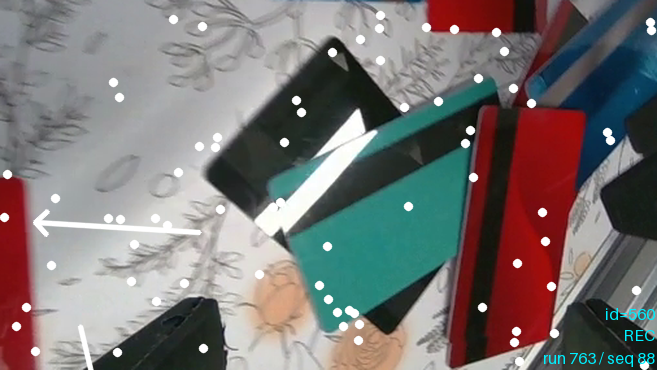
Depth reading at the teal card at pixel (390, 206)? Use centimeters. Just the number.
17.8

